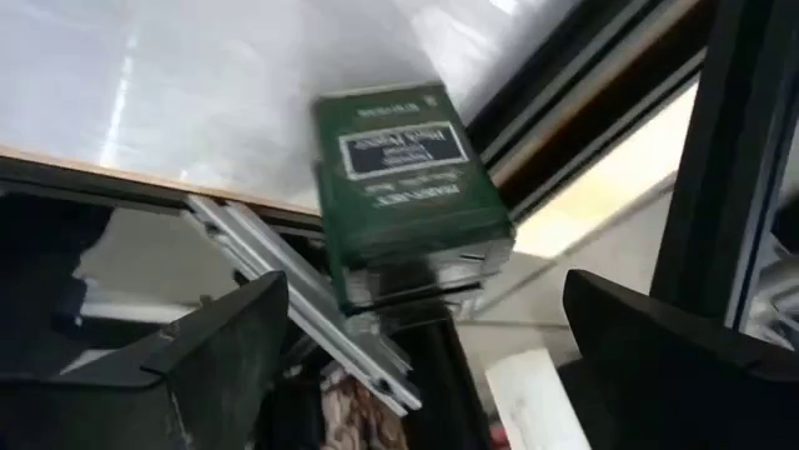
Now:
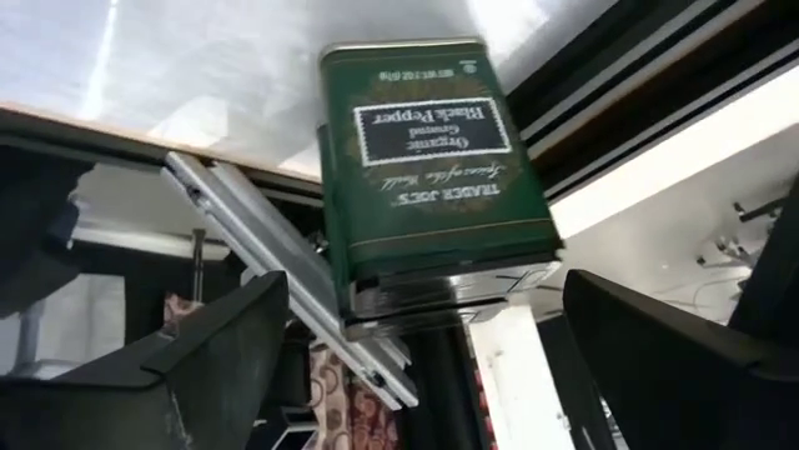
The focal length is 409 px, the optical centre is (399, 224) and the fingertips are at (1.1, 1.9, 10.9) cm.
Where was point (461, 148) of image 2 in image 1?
[426, 160]
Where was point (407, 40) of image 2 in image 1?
[380, 86]
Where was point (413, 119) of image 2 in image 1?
[386, 141]
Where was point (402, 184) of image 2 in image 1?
[381, 190]
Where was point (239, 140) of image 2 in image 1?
[249, 180]
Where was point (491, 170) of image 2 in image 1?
[451, 175]
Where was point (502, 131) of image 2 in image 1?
[459, 145]
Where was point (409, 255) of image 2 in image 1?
[389, 240]
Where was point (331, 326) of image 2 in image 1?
[334, 336]
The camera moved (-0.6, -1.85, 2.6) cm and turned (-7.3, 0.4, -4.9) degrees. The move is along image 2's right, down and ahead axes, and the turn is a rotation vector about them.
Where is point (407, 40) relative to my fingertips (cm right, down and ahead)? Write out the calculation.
Match in image 1: (380, 86)
Lens distortion: small
Without the rotation = (380, 86) rotated by (7.3, -0.4, 4.9) degrees = (391, 24)
Disparity in x = 391 - 407 = -16 px
Pixels from centre = 391 - 399 = -8 px
Depth = (focal length * move right - pixels from centre * move ahead) / disparity = (409 * (-0.6) - (-8) * 2.6) / (-16) = (-245.4 - (-20.8)) / (-16) = -224.6 / (-16) = 14.0 cm
Right of the camera = (x - centre x) * depth / focal length = (407 - 399) * 14.0 / 409 = 0.3 cm
Down from the camera = (y - centre y) * depth / focal length = (40 - 224) * 14.0 / 409 = -6.3 cm
From the fingertips = (right, down, depth) - fingertips = (0.3, -6.3, 14.0) - (1.1, 1.9, 10.9) = (-0.8, -8.2, 3.1) cm
Is that point where the fingertips would close? no
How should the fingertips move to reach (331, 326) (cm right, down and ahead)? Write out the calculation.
Match in image 1: (334, 336)
Lens distortion: small
Without the rotation = (334, 336) rotated by (7.3, -0.4, 4.9) degrees = (326, 276)
Disparity in y = 276 - 326 = -50 px
Pixels from centre = 276 - 224 = 52 px
Depth = (focal length * move down - pixels from centre * move ahead) / disparity = (409 * (-1.85) - 52 * 2.6) / (-50) = (-756.65 - 135.2) / (-50) = -891.85 / (-50) = 17.8 cm
Right of the camera = (x - centre x) * depth / focal length = (331 - 399) * 17.8 / 409 = -3.0 cm
Down from the camera = (y - centre y) * depth / focal length = (326 - 224) * 17.8 / 409 = 4.4 cm
From the fingertips = (right, down, depth) - fingertips = (-3.0, 4.4, 17.8) - (1.1, 1.9, 10.9) = (-4.1, 2.5, 6.9) cm
Is that point where the fingertips would close? no
